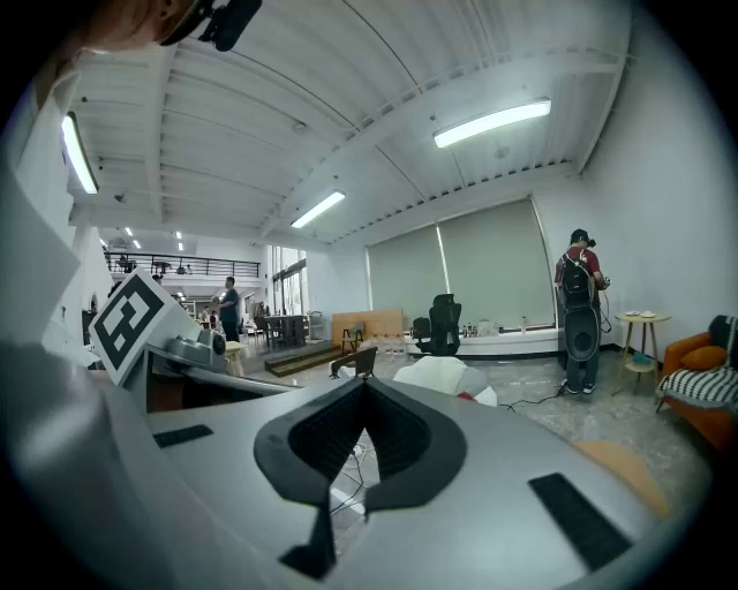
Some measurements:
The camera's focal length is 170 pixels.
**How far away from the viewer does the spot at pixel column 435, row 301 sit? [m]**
approximately 2.222 m

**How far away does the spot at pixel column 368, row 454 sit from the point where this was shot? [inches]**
approximately 41.9 in

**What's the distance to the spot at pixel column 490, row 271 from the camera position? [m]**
approximately 2.599 m

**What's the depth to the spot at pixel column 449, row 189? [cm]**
approximately 263.1 cm

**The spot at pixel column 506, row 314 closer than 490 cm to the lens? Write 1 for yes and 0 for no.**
1

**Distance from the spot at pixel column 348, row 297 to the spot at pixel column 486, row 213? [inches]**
approximately 135.8 in

